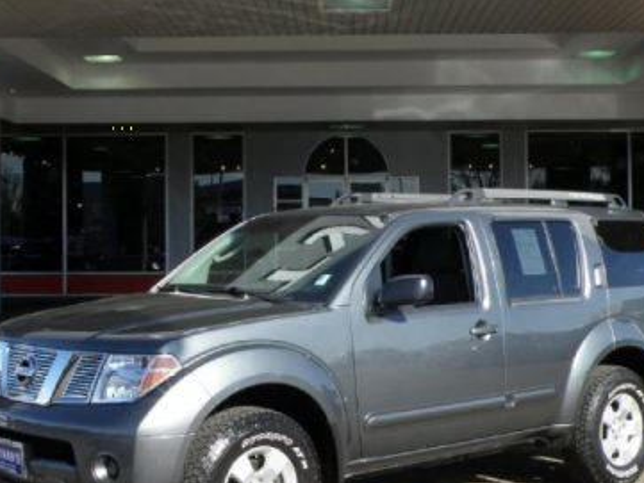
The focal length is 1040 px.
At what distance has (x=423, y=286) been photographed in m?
5.63

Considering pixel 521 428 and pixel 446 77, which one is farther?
pixel 446 77

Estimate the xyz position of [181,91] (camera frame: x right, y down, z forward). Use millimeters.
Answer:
(-2407, -2561, 17684)

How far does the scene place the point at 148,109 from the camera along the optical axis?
59.8 ft

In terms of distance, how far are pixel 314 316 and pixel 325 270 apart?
1.38 ft

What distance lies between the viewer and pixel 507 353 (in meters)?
6.30

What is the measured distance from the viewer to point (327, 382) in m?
5.46

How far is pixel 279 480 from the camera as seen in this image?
5263mm

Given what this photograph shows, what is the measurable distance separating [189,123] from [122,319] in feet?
44.4

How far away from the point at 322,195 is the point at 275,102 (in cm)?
373

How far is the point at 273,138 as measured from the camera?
841 inches

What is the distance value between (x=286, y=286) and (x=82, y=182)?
54.9 feet

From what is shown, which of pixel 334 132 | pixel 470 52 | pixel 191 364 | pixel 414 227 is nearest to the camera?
pixel 191 364

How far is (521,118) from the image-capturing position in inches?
722

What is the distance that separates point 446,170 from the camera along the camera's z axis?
2143 cm

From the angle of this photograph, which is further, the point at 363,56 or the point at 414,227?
the point at 363,56

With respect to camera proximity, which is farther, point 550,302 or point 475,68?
point 475,68

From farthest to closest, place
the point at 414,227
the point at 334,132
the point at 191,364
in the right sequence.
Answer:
the point at 334,132 > the point at 414,227 > the point at 191,364

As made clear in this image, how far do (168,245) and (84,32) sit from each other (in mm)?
11435

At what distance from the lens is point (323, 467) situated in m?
5.60

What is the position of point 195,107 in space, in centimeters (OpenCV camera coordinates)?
(-223, -235, 1821)

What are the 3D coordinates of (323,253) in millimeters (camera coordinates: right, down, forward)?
(11, 71, 6055)

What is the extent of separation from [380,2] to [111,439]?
18.5ft
